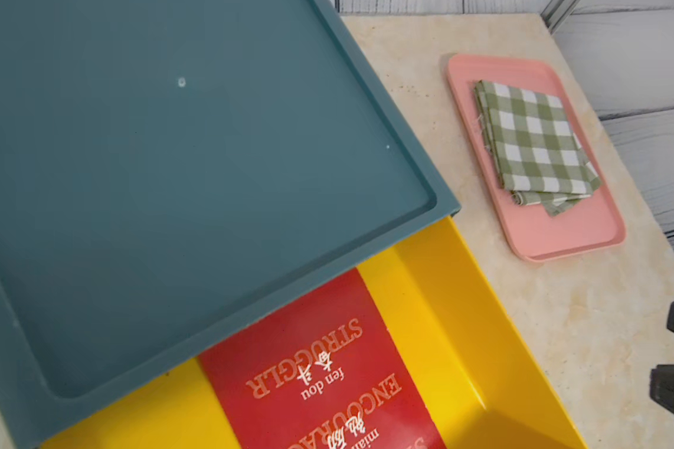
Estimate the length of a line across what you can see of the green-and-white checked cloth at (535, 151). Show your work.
Real size ≈ 19.0 cm
Opposite edges: (502, 85), (565, 210)
Size in pixels = √((565 − 502)² + (210 − 85)²) = 140 px
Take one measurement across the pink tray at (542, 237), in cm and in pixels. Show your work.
Real size ≈ 30.0 cm
Opposite edges: (497, 57), (574, 254)
Size in pixels = √((574 − 497)² + (254 − 57)²) = 212 px
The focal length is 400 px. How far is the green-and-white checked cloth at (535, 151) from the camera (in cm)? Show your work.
Distance from the camera = focal length × real size / size in pixels = 400 × 19.0 / 140 = 54.3 cm
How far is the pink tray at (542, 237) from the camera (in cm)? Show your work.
Distance from the camera = focal length × real size / size in pixels = 400 × 30.0 / 212 = 56.6 cm
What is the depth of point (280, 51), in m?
0.195
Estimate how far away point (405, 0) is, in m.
0.589
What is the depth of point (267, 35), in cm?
19.5
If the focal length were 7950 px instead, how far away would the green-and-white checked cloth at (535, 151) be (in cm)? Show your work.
Distance from the camera = focal length × real size / size in pixels = 7950 × 19.0 / 140 = 1078.9 cm
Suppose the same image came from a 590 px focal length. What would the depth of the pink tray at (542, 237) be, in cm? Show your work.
Distance from the camera = focal length × real size / size in pixels = 590 × 30.0 / 212 = 83.5 cm
